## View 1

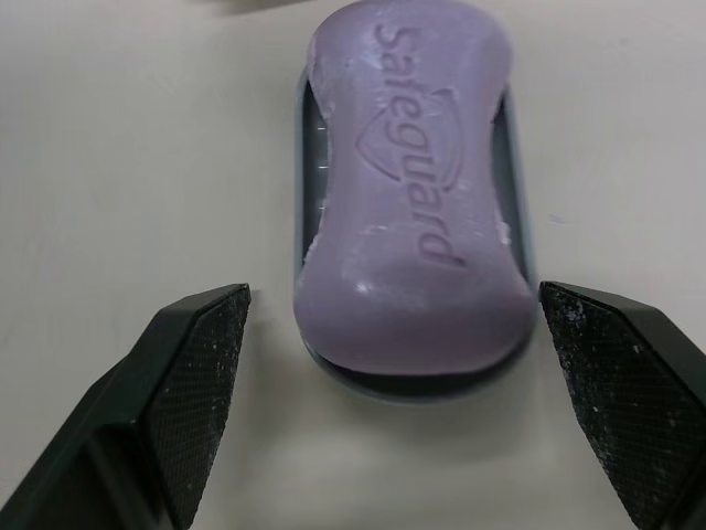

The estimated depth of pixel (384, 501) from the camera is 89 mm.
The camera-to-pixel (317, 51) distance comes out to 93 mm.
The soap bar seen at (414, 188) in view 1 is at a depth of 79 mm.
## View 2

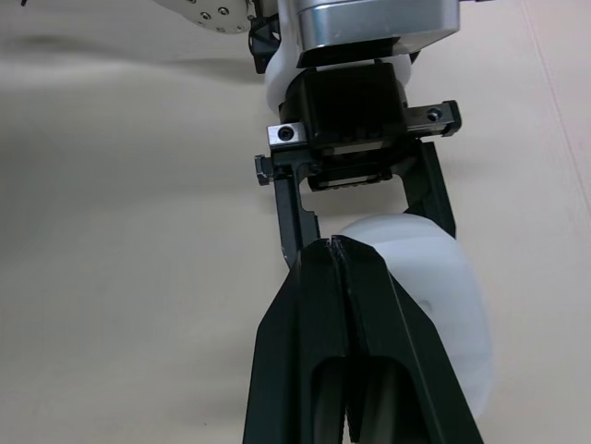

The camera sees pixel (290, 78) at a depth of 139 mm.
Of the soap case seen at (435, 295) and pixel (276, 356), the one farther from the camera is the soap case seen at (435, 295).
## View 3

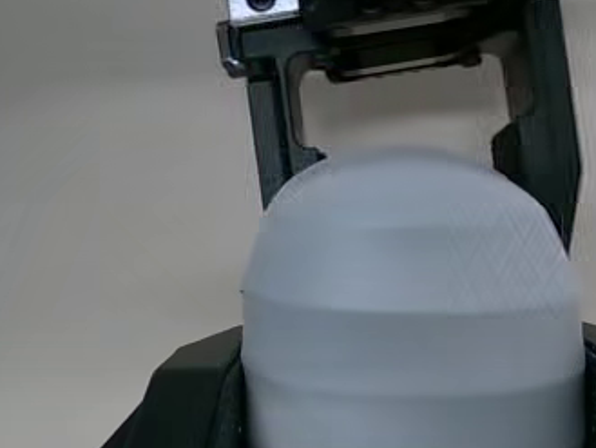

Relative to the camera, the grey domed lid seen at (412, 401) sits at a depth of 73 mm.
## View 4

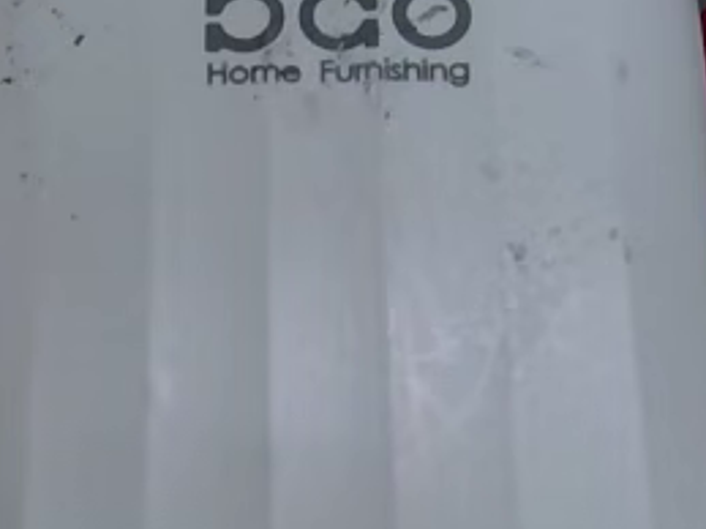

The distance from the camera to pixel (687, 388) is 74 mm.
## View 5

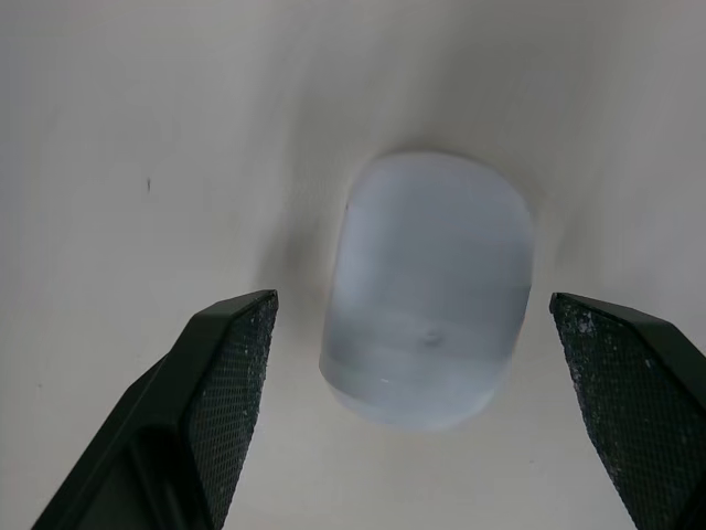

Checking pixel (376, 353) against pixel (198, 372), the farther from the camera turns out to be pixel (376, 353).
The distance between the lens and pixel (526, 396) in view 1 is 91 mm.
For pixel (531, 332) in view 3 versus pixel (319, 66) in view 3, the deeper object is pixel (319, 66) in view 3.
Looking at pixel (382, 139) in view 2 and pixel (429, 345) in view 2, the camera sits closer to pixel (429, 345) in view 2.
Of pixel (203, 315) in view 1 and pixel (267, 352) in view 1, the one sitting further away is pixel (267, 352) in view 1.
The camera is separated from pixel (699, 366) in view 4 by 75 mm.
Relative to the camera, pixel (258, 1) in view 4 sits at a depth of 81 mm.
